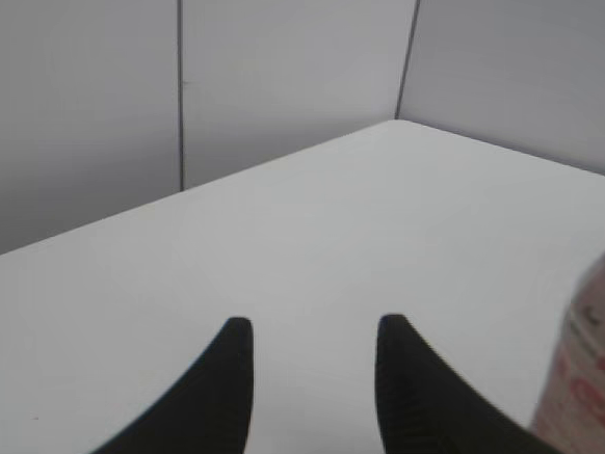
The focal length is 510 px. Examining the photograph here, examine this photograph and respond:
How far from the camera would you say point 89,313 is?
314 millimetres

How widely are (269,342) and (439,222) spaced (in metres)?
0.22

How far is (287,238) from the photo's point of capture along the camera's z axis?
0.41 meters

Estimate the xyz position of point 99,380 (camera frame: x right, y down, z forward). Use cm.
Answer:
(-10.5, 8.0, 27.2)

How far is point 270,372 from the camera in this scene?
0.28 metres

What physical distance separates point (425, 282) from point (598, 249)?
0.566 ft

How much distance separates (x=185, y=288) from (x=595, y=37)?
556 mm

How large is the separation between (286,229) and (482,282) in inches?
6.12

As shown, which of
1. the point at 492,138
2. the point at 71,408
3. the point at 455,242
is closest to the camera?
the point at 71,408

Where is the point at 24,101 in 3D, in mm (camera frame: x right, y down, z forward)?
(-227, -103, 418)

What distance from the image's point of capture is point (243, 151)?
0.61 m

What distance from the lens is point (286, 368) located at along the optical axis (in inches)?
11.33

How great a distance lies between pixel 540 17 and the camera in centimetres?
62.1

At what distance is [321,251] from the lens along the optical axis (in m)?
0.39

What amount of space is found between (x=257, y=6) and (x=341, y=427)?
44.2cm

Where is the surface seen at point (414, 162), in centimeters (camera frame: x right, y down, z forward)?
(12.8, -7.4, 58.1)

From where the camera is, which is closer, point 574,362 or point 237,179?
point 574,362

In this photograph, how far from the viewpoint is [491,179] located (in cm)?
55.8

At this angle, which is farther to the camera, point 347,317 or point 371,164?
point 371,164

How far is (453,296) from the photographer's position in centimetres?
36.0

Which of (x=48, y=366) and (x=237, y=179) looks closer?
(x=48, y=366)

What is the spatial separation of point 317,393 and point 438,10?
603 millimetres

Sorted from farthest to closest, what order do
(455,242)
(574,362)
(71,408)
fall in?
1. (455,242)
2. (71,408)
3. (574,362)
